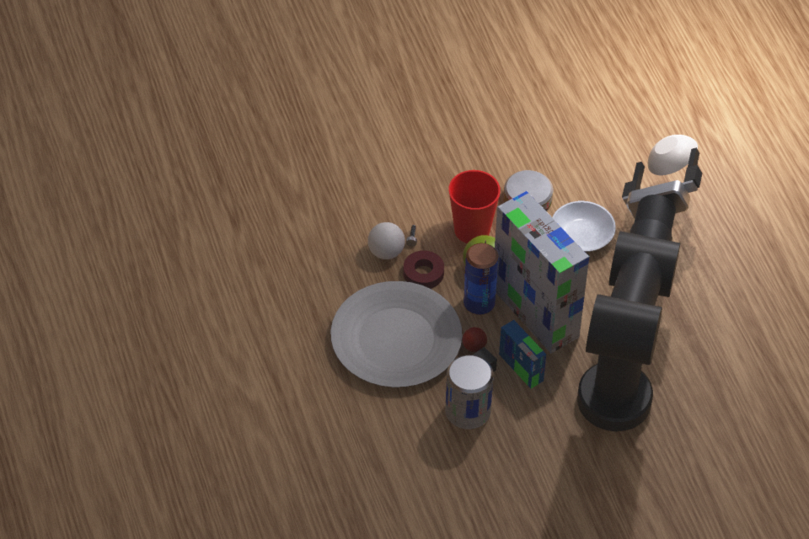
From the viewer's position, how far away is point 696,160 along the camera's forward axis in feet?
12.431

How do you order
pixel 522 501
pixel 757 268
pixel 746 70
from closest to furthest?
pixel 522 501 < pixel 757 268 < pixel 746 70

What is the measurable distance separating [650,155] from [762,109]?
1.051ft

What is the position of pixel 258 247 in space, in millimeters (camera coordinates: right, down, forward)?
(-250, -38, 3851)

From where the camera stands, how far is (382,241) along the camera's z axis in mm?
3791

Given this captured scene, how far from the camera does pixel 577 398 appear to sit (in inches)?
143.79

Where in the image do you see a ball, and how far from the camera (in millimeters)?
(474, 339), 3689 millimeters

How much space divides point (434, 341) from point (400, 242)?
7.50 inches

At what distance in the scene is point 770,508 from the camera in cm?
354.0

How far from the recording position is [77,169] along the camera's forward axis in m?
3.953

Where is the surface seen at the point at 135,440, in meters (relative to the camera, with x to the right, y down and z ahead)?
(-0.431, 0.275, 3.604)

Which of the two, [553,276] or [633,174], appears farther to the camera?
[633,174]

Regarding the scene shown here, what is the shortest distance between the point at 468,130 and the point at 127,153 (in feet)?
1.988

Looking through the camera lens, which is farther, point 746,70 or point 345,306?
point 746,70

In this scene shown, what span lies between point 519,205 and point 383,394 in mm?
380

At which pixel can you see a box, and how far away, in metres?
(540, 271), 3.605 metres

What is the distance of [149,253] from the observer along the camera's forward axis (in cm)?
383.9

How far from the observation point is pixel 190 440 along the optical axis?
3606 millimetres

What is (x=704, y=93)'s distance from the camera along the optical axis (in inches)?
160.71
